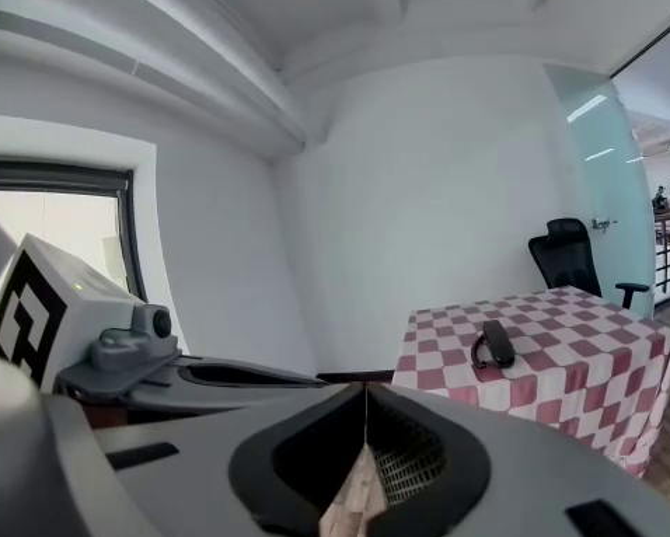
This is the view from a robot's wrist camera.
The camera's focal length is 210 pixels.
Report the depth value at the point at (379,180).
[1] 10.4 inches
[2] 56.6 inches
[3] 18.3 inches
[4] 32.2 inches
[2]
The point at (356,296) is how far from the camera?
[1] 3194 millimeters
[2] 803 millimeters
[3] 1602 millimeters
[3]
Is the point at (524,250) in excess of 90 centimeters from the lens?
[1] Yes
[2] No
[1]
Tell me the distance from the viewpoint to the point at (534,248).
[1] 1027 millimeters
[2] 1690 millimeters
[1]
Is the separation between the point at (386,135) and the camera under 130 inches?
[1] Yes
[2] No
[1]
